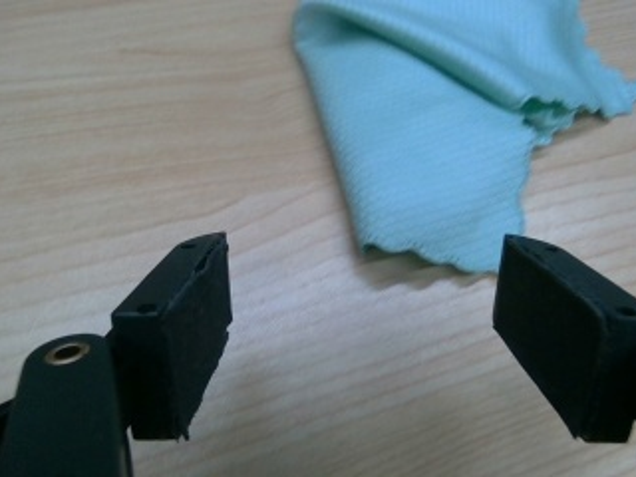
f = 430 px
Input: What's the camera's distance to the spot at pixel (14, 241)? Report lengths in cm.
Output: roughly 13.7 centimetres
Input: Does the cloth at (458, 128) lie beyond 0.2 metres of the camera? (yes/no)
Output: no
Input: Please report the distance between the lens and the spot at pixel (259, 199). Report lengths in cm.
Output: roughly 15.0 centimetres
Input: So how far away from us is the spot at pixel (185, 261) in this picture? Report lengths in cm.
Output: roughly 8.3 centimetres
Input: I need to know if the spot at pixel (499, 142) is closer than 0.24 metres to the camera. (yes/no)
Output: yes
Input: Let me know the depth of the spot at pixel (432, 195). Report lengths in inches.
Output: roughly 5.6 inches
